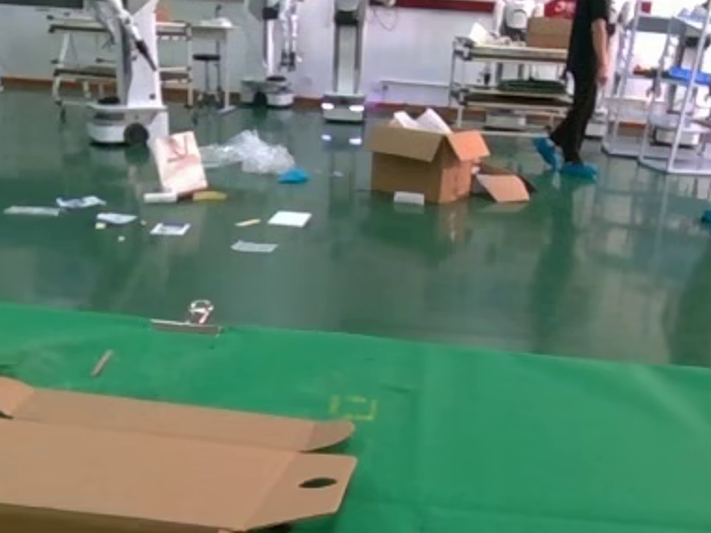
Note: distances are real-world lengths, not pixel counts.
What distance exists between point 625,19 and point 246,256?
3.621m

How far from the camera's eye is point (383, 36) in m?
5.938

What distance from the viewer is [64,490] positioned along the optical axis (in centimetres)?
42.3

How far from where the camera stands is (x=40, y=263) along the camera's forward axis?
306.0 cm

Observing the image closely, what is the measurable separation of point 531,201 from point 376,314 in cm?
192.1

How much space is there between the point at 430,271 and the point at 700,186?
2.544 m

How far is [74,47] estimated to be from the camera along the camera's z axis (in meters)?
6.049

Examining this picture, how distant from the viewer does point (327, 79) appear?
20.362ft

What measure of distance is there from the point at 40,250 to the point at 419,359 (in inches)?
112.65

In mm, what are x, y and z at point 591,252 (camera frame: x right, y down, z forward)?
(1158, -66, 3584)

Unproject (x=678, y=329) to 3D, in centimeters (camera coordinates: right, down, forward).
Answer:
(124.6, 24.2, 277.9)

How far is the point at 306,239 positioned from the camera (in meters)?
3.546

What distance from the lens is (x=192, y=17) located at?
19.598 ft

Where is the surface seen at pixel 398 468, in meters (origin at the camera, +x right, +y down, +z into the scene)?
(0.032, 0.150, 0.534)

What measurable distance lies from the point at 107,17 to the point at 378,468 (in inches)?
182.66

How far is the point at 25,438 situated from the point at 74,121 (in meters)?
5.486

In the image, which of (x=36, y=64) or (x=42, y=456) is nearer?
(x=42, y=456)

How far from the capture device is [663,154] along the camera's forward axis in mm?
5310

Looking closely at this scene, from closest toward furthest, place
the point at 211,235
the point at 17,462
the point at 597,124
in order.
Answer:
the point at 17,462 < the point at 211,235 < the point at 597,124

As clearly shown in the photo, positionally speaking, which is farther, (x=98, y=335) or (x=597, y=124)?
(x=597, y=124)

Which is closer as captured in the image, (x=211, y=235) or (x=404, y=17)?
(x=211, y=235)

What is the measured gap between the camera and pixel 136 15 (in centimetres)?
470.2

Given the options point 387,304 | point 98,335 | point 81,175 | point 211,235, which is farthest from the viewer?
point 81,175
